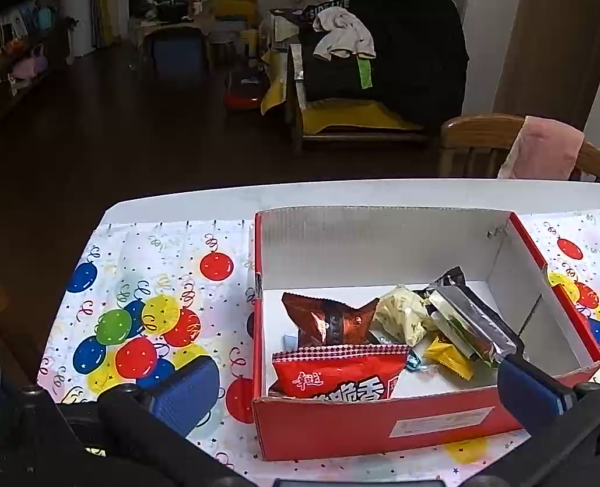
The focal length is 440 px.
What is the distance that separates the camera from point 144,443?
0.075 meters

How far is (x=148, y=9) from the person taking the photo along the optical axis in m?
3.062

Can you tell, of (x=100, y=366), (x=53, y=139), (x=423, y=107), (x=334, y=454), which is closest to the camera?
(x=334, y=454)

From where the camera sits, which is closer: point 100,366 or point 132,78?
point 100,366

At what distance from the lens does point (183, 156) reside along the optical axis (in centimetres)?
219.3

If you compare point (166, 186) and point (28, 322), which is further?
point (166, 186)

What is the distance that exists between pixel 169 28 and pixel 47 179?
155.4cm

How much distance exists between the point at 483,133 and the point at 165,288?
0.734 metres

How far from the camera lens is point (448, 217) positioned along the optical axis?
447 mm

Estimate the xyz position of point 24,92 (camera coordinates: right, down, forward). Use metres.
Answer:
(-2.216, -1.179, 2.806)

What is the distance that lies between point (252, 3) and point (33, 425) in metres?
4.668

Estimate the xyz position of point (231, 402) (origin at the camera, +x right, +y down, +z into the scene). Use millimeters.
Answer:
(-66, 145, 380)

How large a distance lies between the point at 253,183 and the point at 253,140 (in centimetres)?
43.1

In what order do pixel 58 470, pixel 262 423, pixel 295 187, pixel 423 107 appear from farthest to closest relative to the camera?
pixel 423 107, pixel 295 187, pixel 262 423, pixel 58 470

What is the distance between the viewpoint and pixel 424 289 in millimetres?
451

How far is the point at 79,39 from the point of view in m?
3.756

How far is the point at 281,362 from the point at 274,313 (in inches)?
6.20

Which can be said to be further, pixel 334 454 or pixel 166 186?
pixel 166 186

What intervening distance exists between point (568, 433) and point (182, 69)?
3.699 meters

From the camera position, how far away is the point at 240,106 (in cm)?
258.6

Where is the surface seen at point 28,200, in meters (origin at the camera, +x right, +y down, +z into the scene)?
(-1.390, -0.221, 1.900)

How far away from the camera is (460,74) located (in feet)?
6.400

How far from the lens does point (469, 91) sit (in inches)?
84.92
